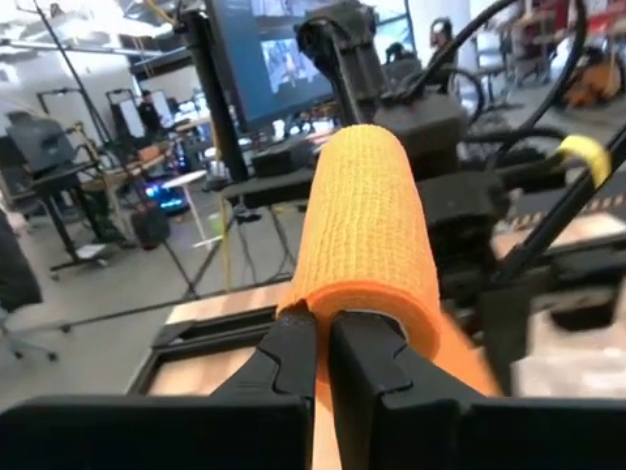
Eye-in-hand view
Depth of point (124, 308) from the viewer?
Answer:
2.95m
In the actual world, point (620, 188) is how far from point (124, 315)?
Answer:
3.25m
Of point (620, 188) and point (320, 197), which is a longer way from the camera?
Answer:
Point (620, 188)
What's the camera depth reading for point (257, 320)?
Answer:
0.65m
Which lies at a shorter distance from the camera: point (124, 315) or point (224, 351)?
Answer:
Point (224, 351)
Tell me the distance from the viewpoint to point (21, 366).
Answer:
2.55m
